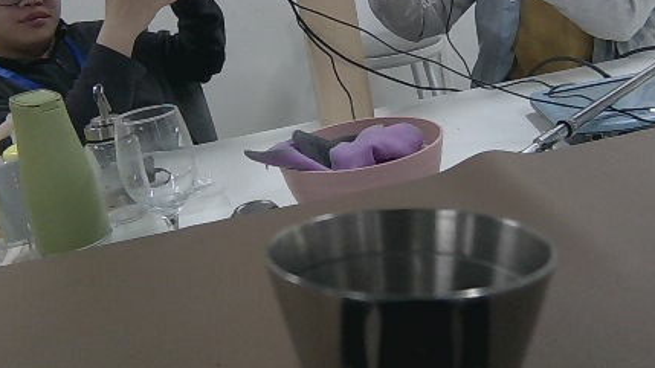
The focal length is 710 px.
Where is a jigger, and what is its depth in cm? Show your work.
Pixel: (413, 306)
Edges: (295, 345), (525, 345)
Apparent span = 525 − 295 = 230 px
Real span ≈ 3.9 cm
Depth = focal length × real span / apparent span = 710 × 3.9 / 230 = 12.0 cm
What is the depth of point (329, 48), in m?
1.200
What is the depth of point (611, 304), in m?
0.411
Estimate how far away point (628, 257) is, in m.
0.459
